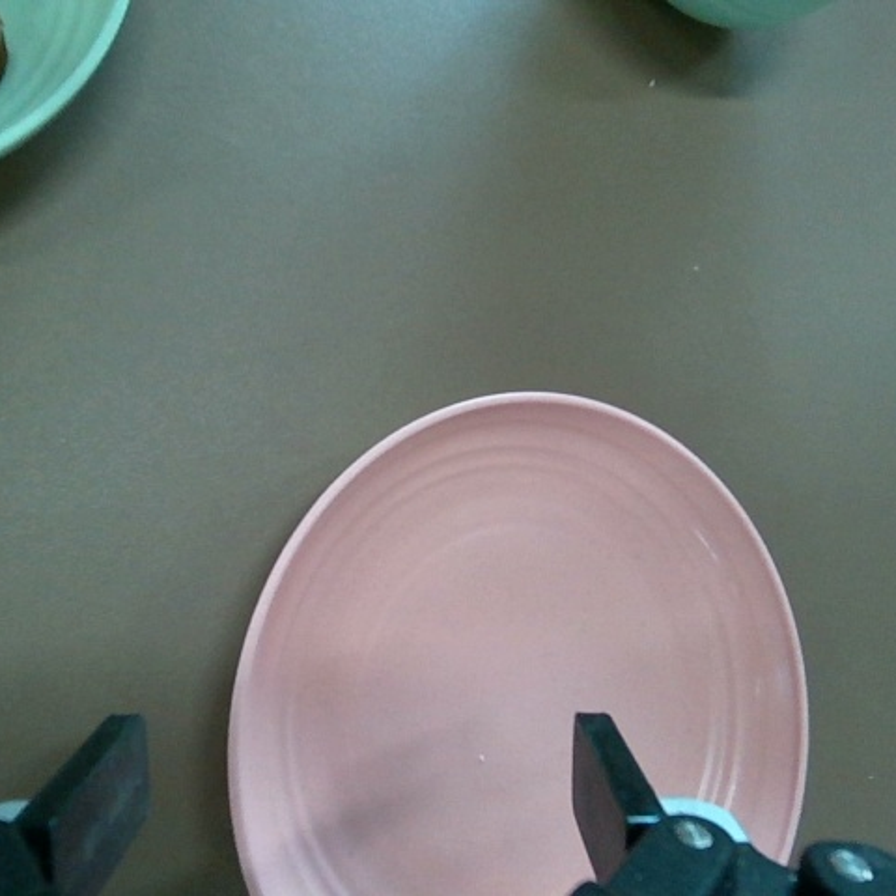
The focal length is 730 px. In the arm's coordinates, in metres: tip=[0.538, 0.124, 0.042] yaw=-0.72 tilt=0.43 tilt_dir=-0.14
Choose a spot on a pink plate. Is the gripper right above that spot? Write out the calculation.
Pink plate: pixel (527, 564)
Spot straight below the gripper: (315, 696)
Error right in the image ≈ 0.074 m
Error up in the image ≈ 0.036 m
Image right, in the arm's axes = (cos(yaw), sin(yaw)) = (cos(-0.72), sin(-0.72)) = (0.752, -0.659)
Image up, in the arm's axes = (-sin(yaw), cos(yaw)) = (0.659, 0.752)
Move = error right * image right + error up * image up = 0.074 * (0.752, -0.659) + 0.036 * (0.659, 0.752) = (0.079, -0.022) m
New position = tip + move = (0.538, 0.124) + (0.079, -0.022) = (0.617, 0.102) m
Length of the move = sqrt(0.079^2 + (-0.022)^2) = 0.082 m
Lined up (within 0.02 m)? 0.082 >= 0.02, so no
